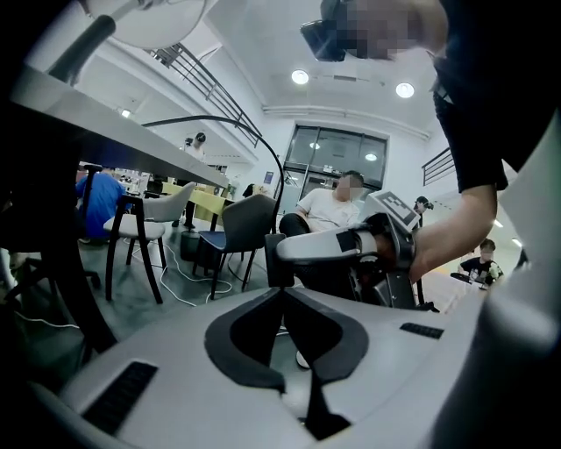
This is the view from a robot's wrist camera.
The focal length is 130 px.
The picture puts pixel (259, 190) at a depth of 4.2 m.
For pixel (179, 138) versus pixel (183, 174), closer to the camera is pixel (183, 174).
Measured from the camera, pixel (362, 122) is 3.5 m away.
